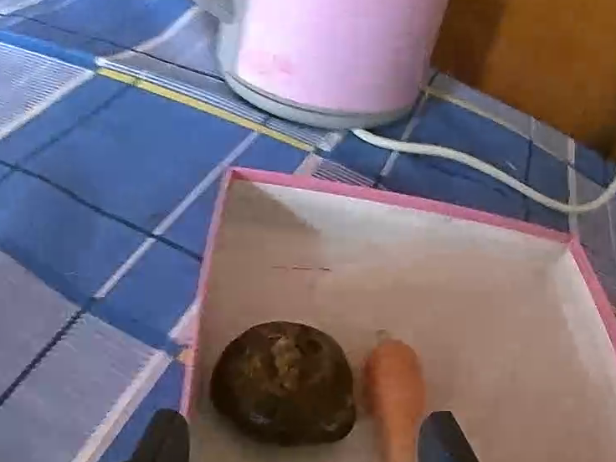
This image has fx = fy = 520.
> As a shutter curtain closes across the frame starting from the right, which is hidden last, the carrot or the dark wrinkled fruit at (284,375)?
the dark wrinkled fruit
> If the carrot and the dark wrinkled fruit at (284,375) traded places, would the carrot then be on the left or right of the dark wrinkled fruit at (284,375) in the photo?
left
